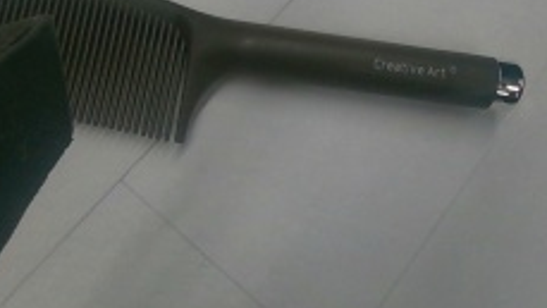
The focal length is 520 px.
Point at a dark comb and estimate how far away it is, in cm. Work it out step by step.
Pixel: (146, 51)
Edge pixels: (184, 136), (201, 13)
Apparent size = sqrt((201 - 184)^2 + (136 - 13)^2) = 124 px
Real size: about 4.2 cm
Depth = focal length * real size / apparent size = 520 * 4.2 / 124 = 17.6 cm
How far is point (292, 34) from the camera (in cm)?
17.7
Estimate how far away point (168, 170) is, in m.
0.17
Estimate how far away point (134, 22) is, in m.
0.18
